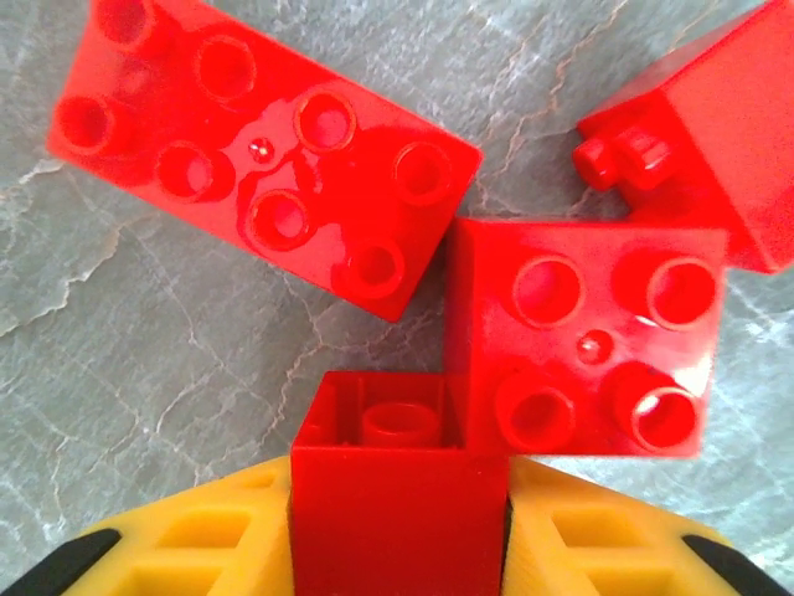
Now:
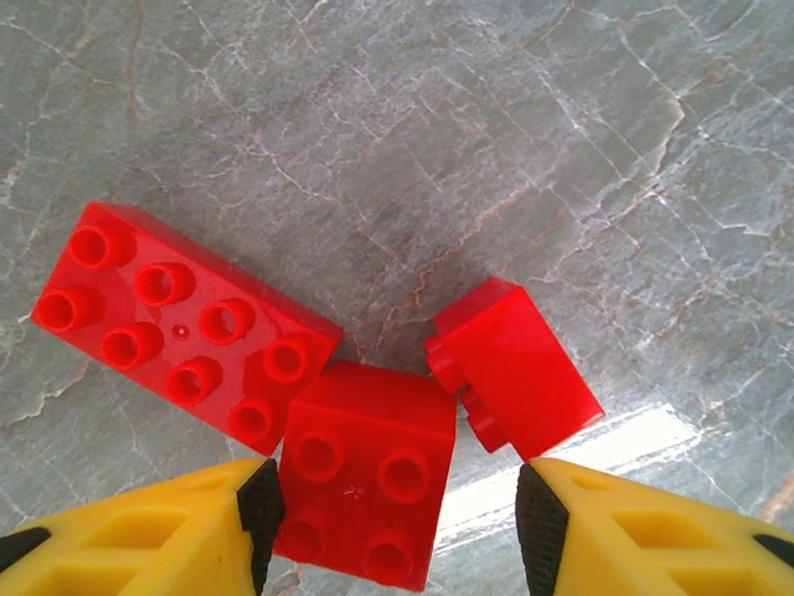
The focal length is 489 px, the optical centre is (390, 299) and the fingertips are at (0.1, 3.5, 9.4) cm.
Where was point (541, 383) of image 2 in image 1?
out of view
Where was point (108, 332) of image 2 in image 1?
[158, 152]
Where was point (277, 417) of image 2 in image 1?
[407, 258]
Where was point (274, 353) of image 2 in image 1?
[406, 161]
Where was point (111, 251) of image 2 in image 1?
[152, 23]
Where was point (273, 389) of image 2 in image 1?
[404, 218]
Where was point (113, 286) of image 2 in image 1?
[158, 84]
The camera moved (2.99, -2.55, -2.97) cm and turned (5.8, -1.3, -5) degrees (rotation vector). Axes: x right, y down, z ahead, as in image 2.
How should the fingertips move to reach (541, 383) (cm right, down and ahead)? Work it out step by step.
Same point in image 1: out of view, so can't triangulate
Estimated depth ~ 9.6 cm
Right of the camera = (x - centre x) * depth / focal length = (541 - 390) * 9.6 / 489 = 3.0 cm
Down from the camera = (y - centre y) * depth / focal length = (383 - 299) * 9.6 / 489 = 1.6 cm
Offset = (right, down, depth) - fingertips = (3.0, 1.6, 9.6) - (0.1, 3.5, 9.4) = (2.9, -1.9, 0.2) cm
If I closed now, would that point be between the fingertips? maybe
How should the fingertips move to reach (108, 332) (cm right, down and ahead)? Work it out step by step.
Same point in image 1: (158, 152)
Lens distortion: small
Corrected for the turn = (158, 152) rotated by (-5.8, 1.3, 5) degrees = (188, 187)
Parallax in y = 187 - 332 = -145 px
Pixels from centre = 187 - 299 = -112 px
Depth = (focal length * move down - pixels from centre * move ahead) / parallax = (489 * (-2.55) - (-112) * (-2.97)) / (-145) = (-1246.95 - 332.64) / (-145) = -1579.59 / (-145) = 10.9 cm
Right of the camera = (x - centre x) * depth / focal length = (108 - 390) * 10.9 / 489 = -6.3 cm
Down from the camera = (y - centre y) * depth / focal length = (332 - 299) * 10.9 / 489 = 0.7 cm
Offset = (right, down, depth) - fingertips = (-6.3, 0.7, 10.9) - (0.1, 3.5, 9.4) = (-6.4, -2.8, 1.5) cm
If I closed now, would that point be between the fingertips? no
